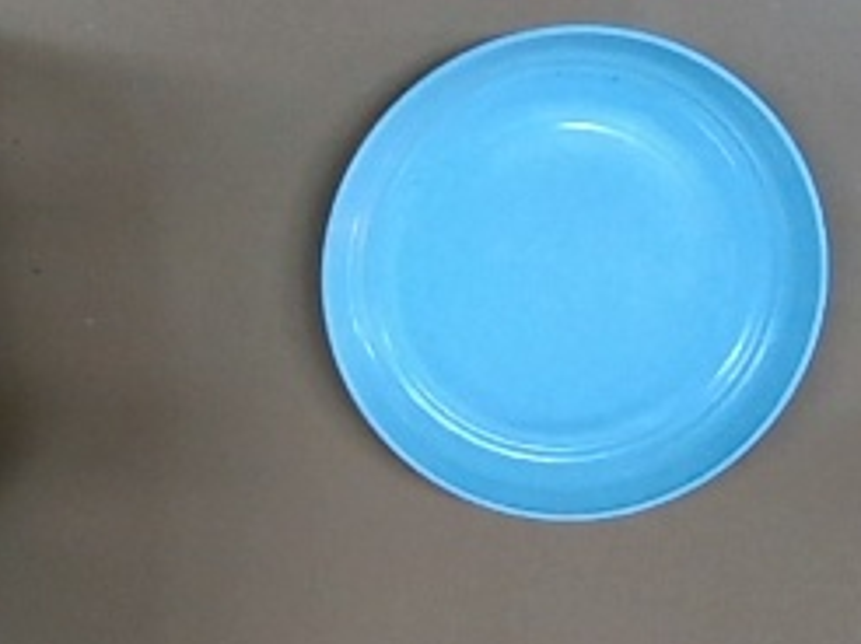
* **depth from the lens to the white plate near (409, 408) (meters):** Not in view.
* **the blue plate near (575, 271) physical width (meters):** 0.20
